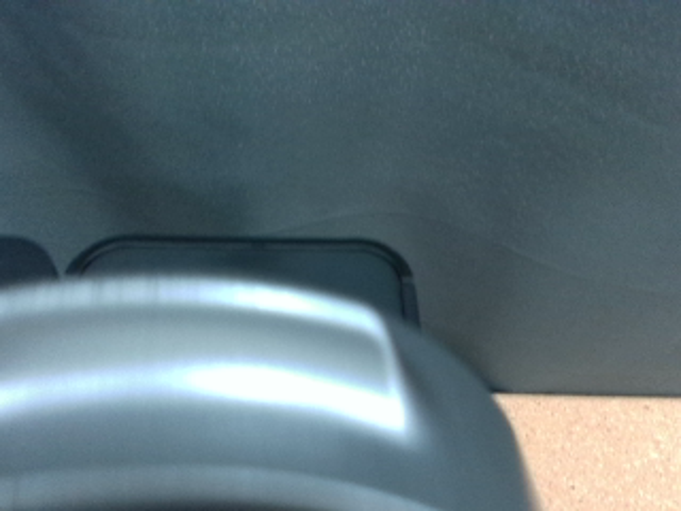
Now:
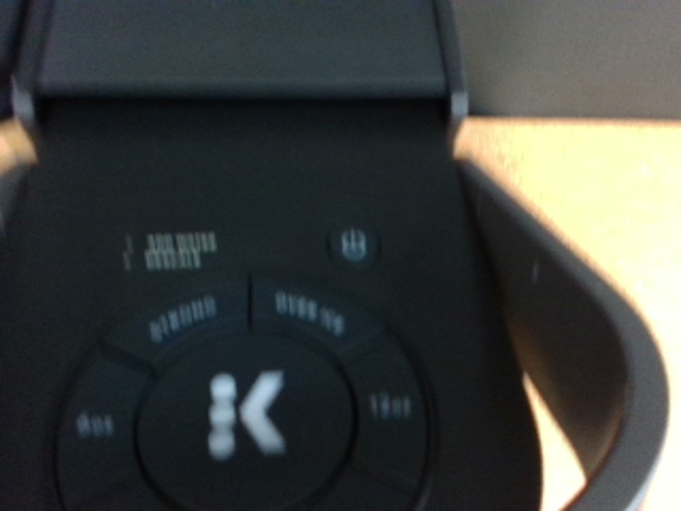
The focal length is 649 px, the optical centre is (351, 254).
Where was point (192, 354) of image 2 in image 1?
out of view
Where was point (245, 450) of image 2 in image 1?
out of view
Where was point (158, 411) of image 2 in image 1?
out of view
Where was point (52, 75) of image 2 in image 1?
out of view
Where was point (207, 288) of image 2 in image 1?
out of view
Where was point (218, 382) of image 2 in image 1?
out of view
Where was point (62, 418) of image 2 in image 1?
out of view
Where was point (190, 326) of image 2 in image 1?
out of view
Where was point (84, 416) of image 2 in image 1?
out of view
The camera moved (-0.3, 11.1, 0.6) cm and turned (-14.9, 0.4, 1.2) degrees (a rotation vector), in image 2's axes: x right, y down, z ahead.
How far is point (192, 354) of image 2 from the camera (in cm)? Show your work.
Same point in image 1: out of view, so can't triangulate
Depth ≈ 13.0 cm
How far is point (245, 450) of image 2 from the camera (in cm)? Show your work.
Same point in image 1: out of view, so can't triangulate
Depth ≈ 12.3 cm
